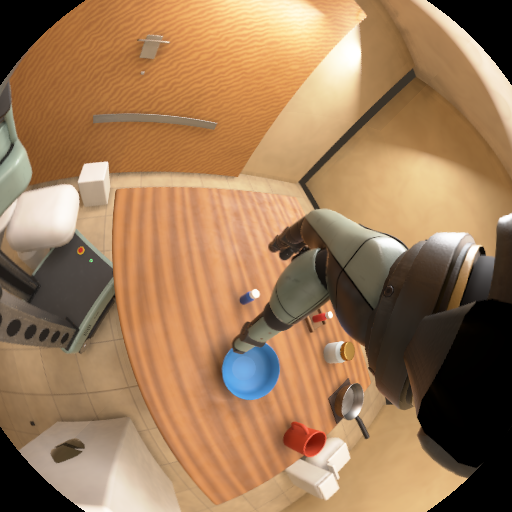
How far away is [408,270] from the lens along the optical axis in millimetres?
41

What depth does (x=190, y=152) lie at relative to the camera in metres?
1.42

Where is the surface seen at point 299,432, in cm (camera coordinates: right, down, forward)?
(11.8, 47.8, 33.0)

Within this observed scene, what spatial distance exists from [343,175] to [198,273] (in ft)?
8.26

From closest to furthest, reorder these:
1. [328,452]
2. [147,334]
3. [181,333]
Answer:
[147,334], [181,333], [328,452]

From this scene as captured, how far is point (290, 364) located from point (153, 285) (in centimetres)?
43.7

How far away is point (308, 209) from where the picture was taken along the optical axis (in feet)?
8.02

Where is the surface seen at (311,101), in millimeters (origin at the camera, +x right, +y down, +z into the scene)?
(539, -1500, 1302)

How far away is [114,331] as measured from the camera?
2.696 ft

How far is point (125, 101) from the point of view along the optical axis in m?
0.72

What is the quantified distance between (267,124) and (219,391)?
6.069ft

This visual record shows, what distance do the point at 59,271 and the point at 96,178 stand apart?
0.68 metres

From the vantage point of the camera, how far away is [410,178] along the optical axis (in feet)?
4.86

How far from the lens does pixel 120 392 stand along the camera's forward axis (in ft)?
2.18

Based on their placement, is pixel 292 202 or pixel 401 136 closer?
pixel 292 202

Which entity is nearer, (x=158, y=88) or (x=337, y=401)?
(x=337, y=401)

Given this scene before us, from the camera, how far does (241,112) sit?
1.20 metres

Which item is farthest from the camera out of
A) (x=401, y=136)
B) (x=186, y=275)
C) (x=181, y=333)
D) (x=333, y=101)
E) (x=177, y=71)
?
(x=401, y=136)

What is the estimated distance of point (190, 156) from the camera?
1458 mm

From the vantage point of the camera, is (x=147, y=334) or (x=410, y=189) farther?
(x=410, y=189)

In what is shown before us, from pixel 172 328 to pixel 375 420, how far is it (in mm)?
2784

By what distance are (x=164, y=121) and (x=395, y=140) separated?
2472 millimetres

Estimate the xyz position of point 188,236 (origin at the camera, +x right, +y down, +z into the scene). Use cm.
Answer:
(-19.3, -5.6, 50.4)
